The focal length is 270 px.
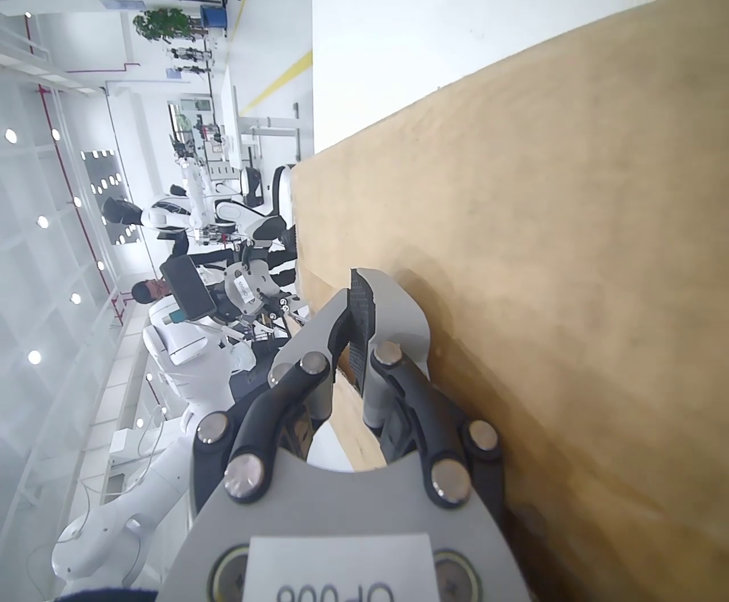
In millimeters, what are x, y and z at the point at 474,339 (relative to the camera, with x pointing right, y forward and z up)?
(43, 93, -17)

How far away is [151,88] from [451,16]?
760.9cm

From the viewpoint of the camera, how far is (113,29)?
14.142ft

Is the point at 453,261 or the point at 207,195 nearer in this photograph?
the point at 453,261

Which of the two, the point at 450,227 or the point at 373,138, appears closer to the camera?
the point at 450,227

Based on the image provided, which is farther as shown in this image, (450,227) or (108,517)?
(108,517)

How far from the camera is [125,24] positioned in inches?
169.64

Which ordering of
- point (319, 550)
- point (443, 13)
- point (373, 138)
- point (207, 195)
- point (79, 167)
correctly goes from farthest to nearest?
point (79, 167)
point (207, 195)
point (443, 13)
point (373, 138)
point (319, 550)

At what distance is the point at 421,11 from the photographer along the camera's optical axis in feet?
0.827

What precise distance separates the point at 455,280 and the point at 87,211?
25.981 feet

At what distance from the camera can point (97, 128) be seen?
5.183 meters

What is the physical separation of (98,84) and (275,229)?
7.767 m

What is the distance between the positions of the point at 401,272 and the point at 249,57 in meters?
4.675

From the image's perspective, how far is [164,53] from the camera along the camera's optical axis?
4.864 meters

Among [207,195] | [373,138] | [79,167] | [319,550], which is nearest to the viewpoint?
[319,550]

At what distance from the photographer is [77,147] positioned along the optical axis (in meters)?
5.142

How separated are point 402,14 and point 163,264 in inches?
14.67

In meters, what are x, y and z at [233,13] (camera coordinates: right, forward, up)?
(-1.732, 3.736, 4.135)

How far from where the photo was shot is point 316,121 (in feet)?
1.837

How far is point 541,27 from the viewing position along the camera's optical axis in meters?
0.164

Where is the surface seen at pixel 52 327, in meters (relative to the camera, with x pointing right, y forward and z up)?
(-4.921, 4.231, -0.589)

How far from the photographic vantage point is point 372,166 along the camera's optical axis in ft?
0.418

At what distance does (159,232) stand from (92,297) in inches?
213.34
